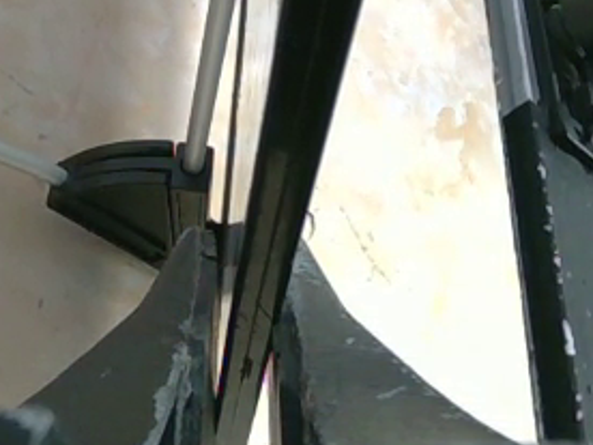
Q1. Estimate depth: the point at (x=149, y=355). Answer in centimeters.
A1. 9.7 cm

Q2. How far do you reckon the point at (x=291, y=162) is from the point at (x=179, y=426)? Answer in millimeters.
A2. 26 mm

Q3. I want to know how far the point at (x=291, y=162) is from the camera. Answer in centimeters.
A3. 8.4 cm

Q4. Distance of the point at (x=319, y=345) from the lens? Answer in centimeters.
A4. 10.2 cm

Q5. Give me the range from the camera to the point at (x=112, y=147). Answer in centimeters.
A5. 23.3 cm

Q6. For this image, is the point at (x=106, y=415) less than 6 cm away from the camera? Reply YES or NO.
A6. NO

